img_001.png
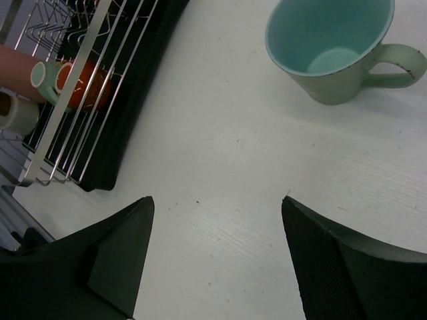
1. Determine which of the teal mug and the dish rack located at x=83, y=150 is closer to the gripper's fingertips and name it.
the teal mug
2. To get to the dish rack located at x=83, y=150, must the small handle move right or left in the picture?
left
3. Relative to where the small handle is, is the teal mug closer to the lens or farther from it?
farther
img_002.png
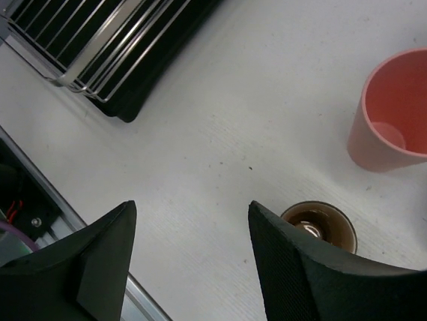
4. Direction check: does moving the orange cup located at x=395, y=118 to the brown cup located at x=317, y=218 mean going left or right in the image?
left
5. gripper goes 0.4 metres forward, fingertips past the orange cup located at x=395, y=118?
yes
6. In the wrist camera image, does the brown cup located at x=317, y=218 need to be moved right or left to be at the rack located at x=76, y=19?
left
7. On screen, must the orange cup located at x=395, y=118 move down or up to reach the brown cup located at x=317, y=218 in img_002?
down
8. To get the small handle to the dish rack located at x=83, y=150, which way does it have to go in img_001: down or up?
down
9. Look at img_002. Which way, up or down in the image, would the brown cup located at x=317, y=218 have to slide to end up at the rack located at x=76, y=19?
up
